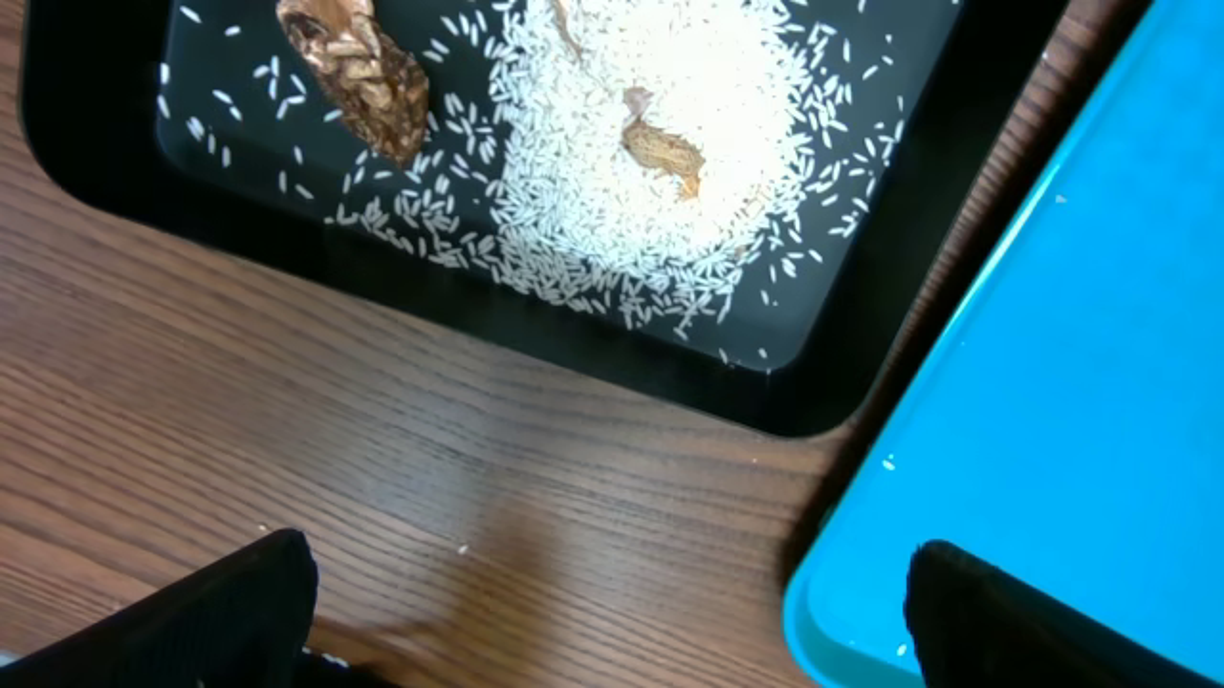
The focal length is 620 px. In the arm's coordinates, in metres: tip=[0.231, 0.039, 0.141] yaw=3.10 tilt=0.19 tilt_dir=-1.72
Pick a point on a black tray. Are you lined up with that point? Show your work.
Black tray: at (96, 41)
Where the gripper would land: (604, 341)
Gap right in the image ≈ -0.153 m
Gap up in the image ≈ 0.095 m
Image right, in the arm's axes = (cos(yaw), sin(yaw)) = (cos(3.10), sin(3.10)) = (-0.999, 0.042)
Image up, in the arm's axes = (-sin(yaw), cos(yaw)) = (-0.042, -0.999)
Move = gap right · image right + gap up · image up = -0.153 · (-0.999, 0.042) + 0.095 · (-0.042, -0.999) = (0.149, -0.101) m
Goal = tip + move = (0.231, 0.039) + (0.149, -0.101) = (0.380, -0.062) m
Distance to move = √(0.149² + (-0.101)²) = 0.180 m
Lined up (within 0.02 m)? 0.180 ≥ 0.02, so no
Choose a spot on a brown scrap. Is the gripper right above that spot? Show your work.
Brown scrap: at (371, 77)
Where the gripper would land: (604, 341)
Gap right in the image ≈ -0.072 m
Gap up in the image ≈ 0.085 m
Image right, in the arm's axes = (cos(yaw), sin(yaw)) = (cos(3.10), sin(3.10)) = (-0.999, 0.042)
Image up, in the arm's axes = (-sin(yaw), cos(yaw)) = (-0.042, -0.999)
Move = gap right · image right + gap up · image up = -0.072 · (-0.999, 0.042) + 0.085 · (-0.042, -0.999) = (0.068, -0.088) m
Goal = tip + move = (0.231, 0.039) + (0.068, -0.088) = (0.299, -0.049) m
Distance to move = √(0.068² + (-0.088)²) = 0.111 m
Lined up (within 0.02 m)? 0.111 ≥ 0.02, so no
